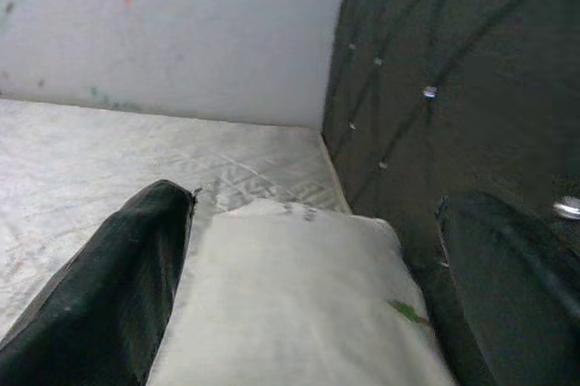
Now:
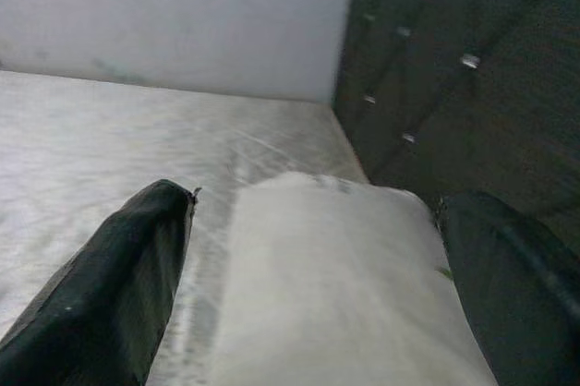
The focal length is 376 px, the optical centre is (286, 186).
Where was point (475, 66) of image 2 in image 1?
[432, 96]
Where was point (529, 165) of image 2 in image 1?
hidden
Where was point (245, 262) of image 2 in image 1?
[199, 292]
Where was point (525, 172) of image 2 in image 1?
hidden
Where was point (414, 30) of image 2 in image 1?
[384, 60]
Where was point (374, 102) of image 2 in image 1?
[354, 128]
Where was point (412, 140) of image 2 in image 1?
[385, 168]
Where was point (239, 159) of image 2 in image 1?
[222, 185]
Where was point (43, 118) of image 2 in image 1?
[33, 145]
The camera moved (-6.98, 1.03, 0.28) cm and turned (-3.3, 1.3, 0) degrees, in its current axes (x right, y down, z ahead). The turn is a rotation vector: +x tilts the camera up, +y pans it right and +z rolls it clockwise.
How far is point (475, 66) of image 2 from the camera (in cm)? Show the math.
Match in image 1: (432, 96)
Lens distortion: small
Without the rotation = (432, 96) rotated by (3.3, -1.3, 0) degrees = (424, 74)
Shift in x = 424 − 475 = -51 px
Pixels from centre = 424 − 286 = 138 px
Depth = (focal length × move right − pixels from centre × move ahead) ÷ shift = (376 × (-6.98) − 138 × 0.28) ÷ (-51) = (-2624.48 − 38.64) ÷ (-51) = -2663.12 ÷ (-51) = 52.2 cm
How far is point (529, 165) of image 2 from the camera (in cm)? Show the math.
Match in image 1: hidden, so can't triangulate
Depth by eye ≈ 41.7 cm
